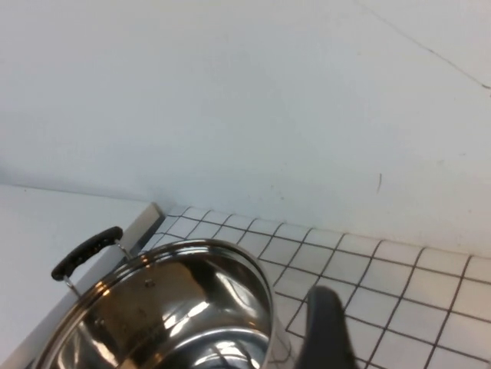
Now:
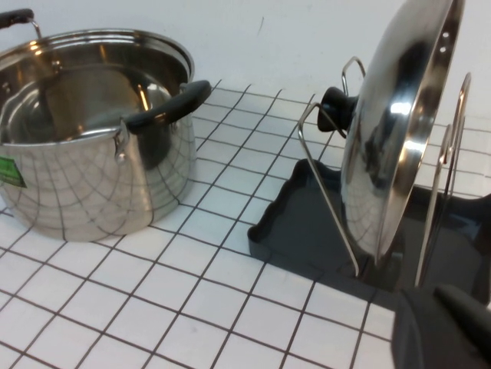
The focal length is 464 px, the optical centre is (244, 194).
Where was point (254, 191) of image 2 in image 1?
out of view
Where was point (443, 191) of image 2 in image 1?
out of view
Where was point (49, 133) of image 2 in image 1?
[149, 353]
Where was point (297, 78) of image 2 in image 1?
[439, 235]
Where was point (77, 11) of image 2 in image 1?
[185, 176]
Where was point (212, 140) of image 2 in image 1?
hidden
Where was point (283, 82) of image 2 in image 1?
[422, 239]
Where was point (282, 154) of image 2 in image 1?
out of view
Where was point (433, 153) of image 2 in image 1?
out of view
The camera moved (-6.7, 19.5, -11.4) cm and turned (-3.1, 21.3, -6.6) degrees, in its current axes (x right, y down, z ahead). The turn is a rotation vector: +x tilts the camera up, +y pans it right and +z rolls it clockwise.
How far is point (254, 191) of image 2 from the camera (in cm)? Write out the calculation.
Same point in image 1: out of view, so can't triangulate
Depth ≈ 51.5 cm
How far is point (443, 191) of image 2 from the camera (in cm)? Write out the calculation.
Same point in image 1: out of view, so can't triangulate
Depth ≈ 49.6 cm
